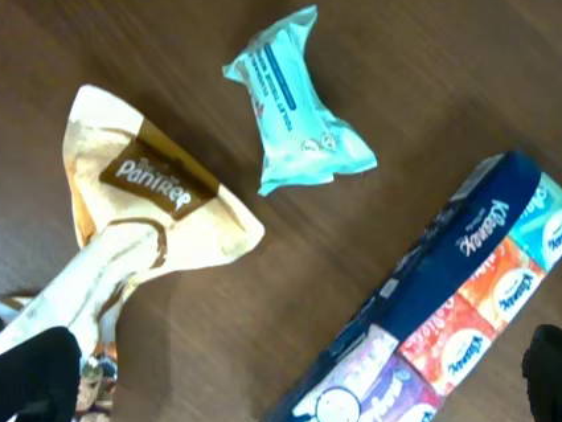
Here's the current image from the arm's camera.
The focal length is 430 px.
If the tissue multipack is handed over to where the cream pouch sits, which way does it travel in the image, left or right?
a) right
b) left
b

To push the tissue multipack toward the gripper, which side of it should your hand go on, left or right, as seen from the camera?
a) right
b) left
a

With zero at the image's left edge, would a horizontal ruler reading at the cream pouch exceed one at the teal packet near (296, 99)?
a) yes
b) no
b

